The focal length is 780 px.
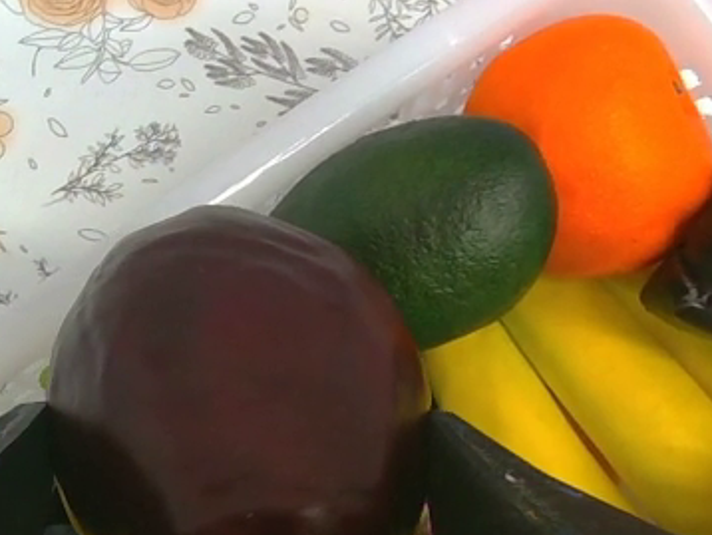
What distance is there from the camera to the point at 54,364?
0.429ft

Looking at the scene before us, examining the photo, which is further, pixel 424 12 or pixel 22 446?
pixel 424 12

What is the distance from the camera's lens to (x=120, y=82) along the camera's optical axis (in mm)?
312

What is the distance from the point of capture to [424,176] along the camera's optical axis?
188 millimetres

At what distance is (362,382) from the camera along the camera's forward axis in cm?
12.6

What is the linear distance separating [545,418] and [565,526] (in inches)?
6.81

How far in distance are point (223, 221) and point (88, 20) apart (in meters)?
0.214

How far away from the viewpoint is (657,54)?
0.742 feet

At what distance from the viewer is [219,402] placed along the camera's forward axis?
0.114 meters

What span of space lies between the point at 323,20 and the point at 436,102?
117mm

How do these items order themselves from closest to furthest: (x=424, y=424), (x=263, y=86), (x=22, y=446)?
1. (x=22, y=446)
2. (x=424, y=424)
3. (x=263, y=86)

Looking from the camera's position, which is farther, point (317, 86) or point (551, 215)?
point (317, 86)

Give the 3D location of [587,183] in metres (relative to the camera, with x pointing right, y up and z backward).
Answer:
(0.059, 0.021, -0.213)

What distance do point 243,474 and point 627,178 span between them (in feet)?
0.464

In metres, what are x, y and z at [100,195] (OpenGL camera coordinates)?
(-0.102, 0.029, -0.305)

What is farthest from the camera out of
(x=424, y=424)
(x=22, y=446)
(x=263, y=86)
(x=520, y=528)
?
(x=263, y=86)

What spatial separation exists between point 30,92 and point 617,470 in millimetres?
257

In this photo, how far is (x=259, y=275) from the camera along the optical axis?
0.423ft

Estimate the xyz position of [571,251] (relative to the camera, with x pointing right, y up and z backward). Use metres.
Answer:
(0.058, 0.004, -0.225)

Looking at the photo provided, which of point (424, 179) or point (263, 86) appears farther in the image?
point (263, 86)

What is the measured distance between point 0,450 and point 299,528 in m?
0.046

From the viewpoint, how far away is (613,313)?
0.844 ft

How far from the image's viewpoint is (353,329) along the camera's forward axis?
0.131 m
